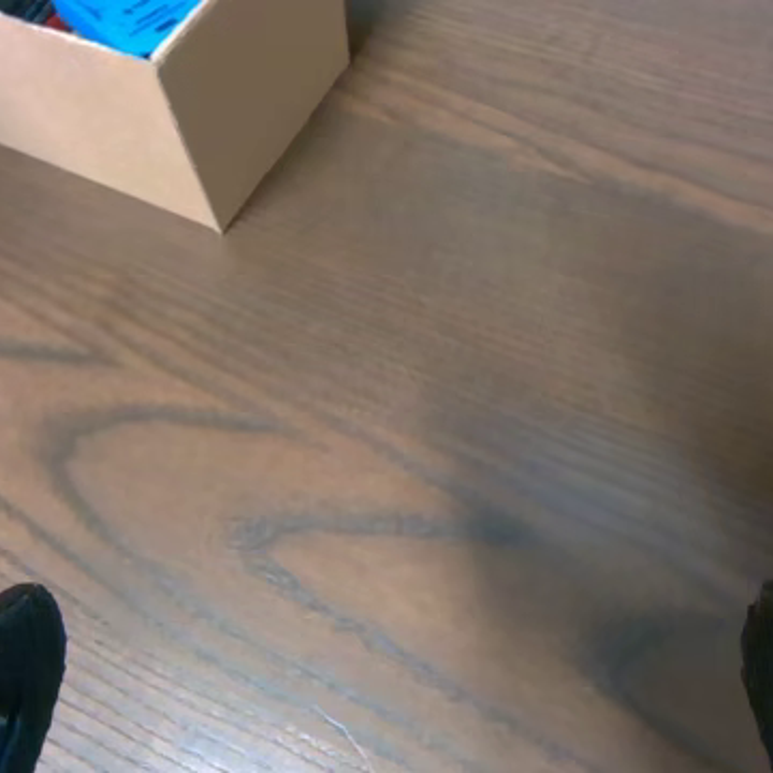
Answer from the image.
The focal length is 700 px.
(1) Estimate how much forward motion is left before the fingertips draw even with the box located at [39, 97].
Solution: approx. 26.1 centimeters
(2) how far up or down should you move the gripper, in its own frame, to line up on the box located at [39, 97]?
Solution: 5.9 centimeters up
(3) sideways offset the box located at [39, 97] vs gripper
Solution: 16.2 centimeters to the left
